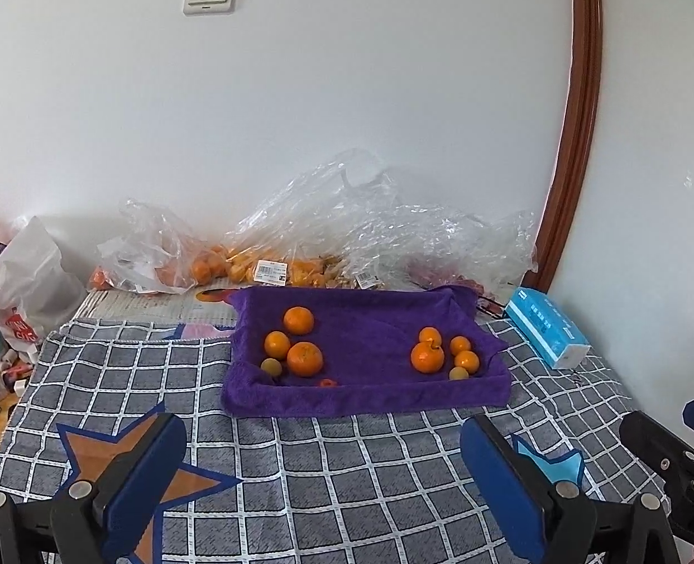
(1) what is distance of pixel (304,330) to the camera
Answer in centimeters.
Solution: 44.9 centimeters
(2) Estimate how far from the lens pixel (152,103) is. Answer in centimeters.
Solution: 47.5 centimeters
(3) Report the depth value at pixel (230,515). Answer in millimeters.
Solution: 219 millimeters
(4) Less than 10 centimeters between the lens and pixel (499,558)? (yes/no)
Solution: no
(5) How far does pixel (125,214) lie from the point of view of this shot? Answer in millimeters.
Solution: 385 millimeters
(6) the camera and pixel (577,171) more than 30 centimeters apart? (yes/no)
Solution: yes
